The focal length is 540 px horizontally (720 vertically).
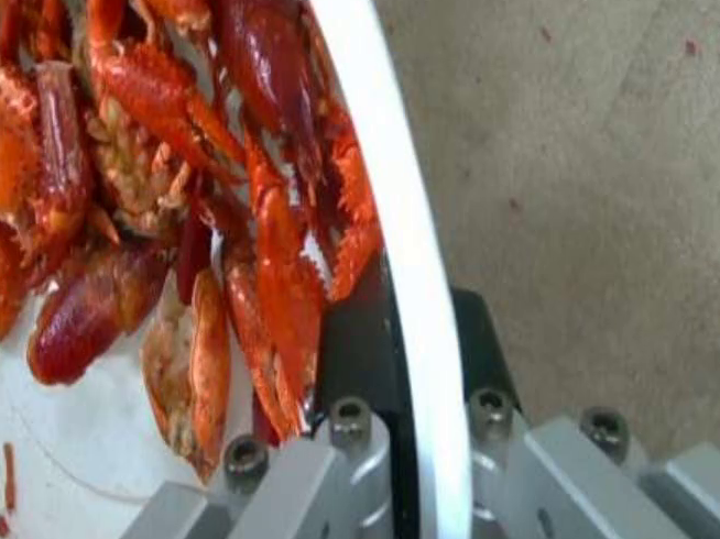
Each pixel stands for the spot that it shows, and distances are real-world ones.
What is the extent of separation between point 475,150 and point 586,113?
0.136 m

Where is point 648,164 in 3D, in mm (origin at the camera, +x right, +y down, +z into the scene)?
(350, -96, 650)

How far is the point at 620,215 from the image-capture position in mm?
666

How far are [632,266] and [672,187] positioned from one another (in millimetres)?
84

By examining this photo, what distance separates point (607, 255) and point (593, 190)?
6.4 cm

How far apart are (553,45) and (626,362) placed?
1.042 feet

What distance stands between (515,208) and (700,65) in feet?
0.789

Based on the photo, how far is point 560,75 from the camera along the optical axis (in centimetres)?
65.2

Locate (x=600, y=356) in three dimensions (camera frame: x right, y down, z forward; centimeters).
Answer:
(31.1, 8.4, 70.2)

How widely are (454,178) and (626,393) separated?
30.6cm

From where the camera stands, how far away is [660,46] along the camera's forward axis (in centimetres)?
62.5

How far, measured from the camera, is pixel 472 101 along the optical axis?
0.677 metres

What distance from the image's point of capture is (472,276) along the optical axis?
71.0cm

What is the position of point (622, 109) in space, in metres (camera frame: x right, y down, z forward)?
(0.317, -0.145, 0.645)

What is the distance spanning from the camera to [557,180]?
67.4 cm

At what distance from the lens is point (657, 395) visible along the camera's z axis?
69.9 cm

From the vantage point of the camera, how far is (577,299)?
0.693 meters

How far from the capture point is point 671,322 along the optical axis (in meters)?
0.680
